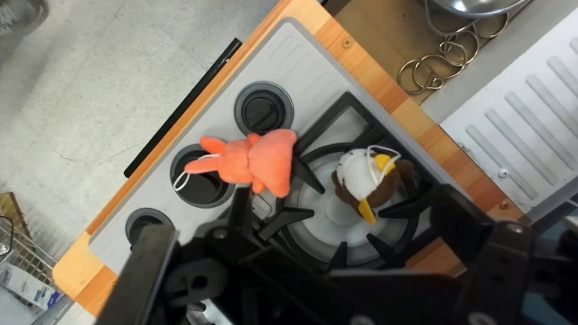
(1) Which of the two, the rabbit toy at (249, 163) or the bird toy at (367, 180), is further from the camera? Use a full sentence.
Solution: Between the rabbit toy at (249, 163) and the bird toy at (367, 180), the more distant from the lens is the rabbit toy.
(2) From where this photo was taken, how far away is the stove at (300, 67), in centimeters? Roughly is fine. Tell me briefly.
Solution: The stove at (300, 67) sits 26 cm from the camera.
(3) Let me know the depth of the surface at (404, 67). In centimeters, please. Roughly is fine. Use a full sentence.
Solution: The camera is separated from the surface at (404, 67) by 33 cm.
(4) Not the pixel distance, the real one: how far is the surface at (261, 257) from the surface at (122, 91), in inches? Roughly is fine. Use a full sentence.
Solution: The 3D distance between the surface at (261, 257) and the surface at (122, 91) comes to 38 in.
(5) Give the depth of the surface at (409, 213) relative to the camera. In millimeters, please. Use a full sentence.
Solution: The surface at (409, 213) appears at a camera distance of 258 mm.
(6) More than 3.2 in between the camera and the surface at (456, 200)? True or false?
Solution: True
